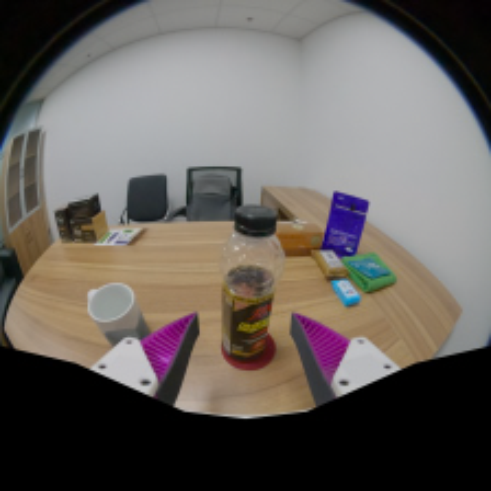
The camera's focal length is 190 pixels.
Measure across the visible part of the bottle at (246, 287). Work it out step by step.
Physical size ≈ 5.6 cm
Edges: (222, 287), (275, 287)
Size in the image = 275 − 222 = 53 px
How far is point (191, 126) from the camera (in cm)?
143.8
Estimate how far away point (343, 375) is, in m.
0.062
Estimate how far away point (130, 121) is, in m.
1.264
